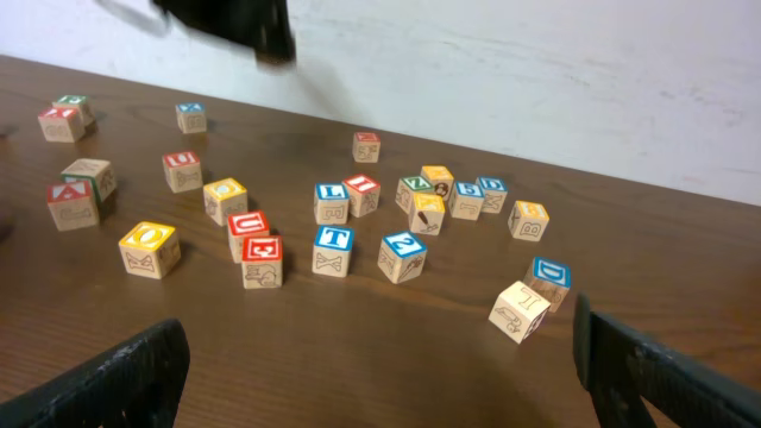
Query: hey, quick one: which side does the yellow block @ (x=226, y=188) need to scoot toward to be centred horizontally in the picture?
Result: right
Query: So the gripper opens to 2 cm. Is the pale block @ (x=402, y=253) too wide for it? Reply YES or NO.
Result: YES.
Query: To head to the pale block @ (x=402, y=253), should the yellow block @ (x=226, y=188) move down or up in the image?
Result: down
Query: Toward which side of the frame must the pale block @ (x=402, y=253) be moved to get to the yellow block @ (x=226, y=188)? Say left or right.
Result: left
